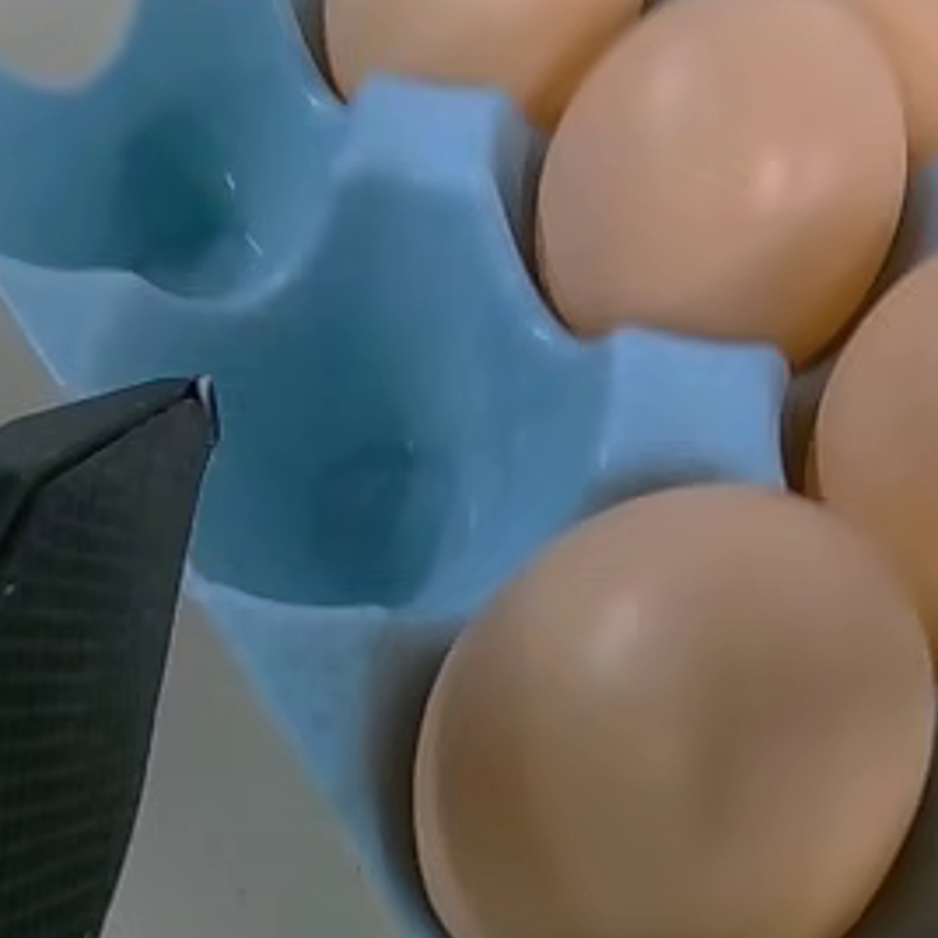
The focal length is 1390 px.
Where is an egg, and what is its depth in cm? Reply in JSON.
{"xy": [680, 733], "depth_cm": 11.6}
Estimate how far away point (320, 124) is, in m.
0.183
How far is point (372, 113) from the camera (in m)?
0.172
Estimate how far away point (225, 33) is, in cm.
18.8
